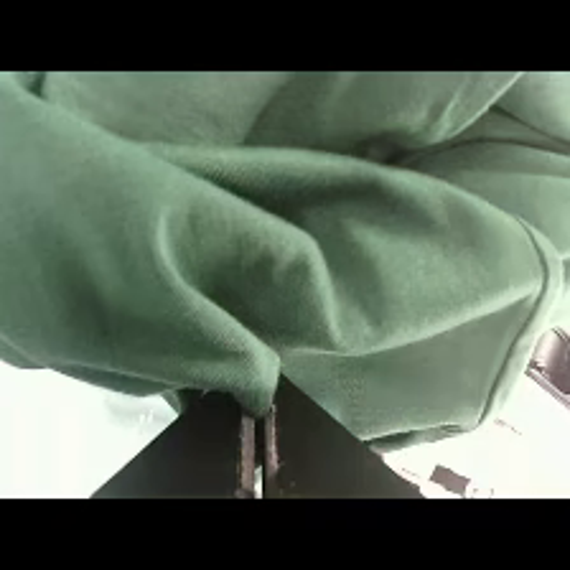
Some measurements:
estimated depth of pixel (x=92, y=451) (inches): 9.9
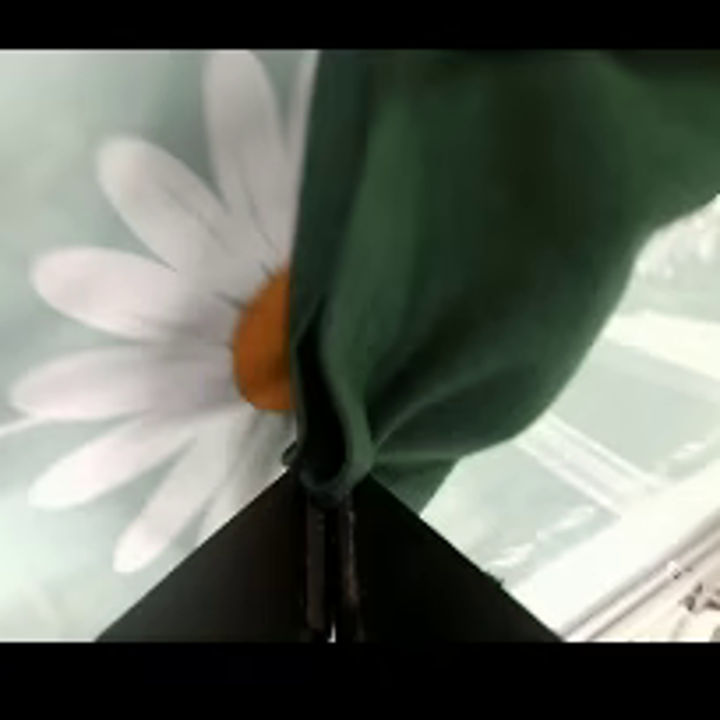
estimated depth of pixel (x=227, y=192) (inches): 6.0
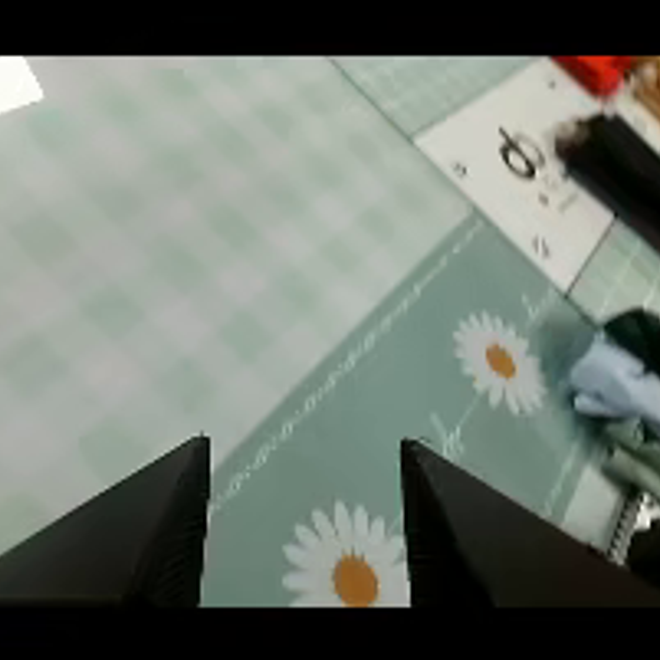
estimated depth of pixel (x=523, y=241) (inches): 36.6
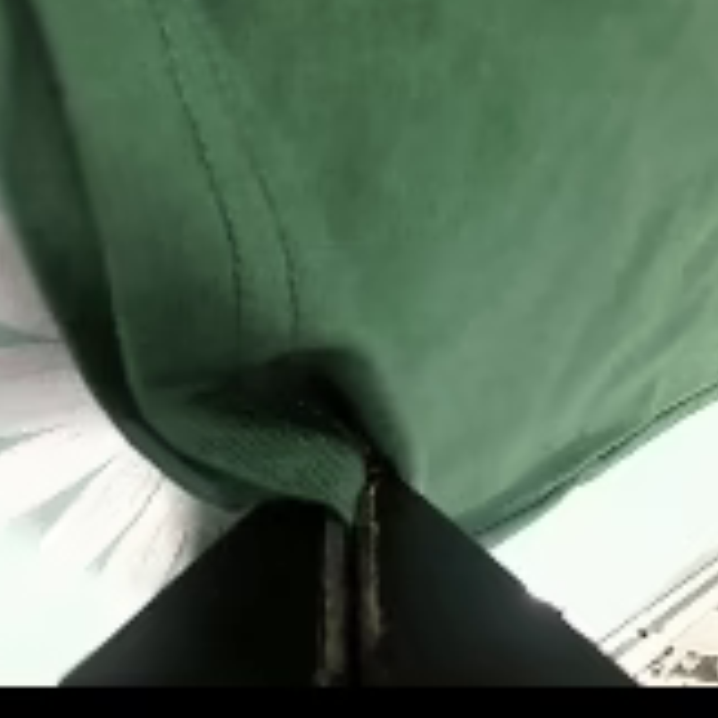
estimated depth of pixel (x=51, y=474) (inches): 6.0
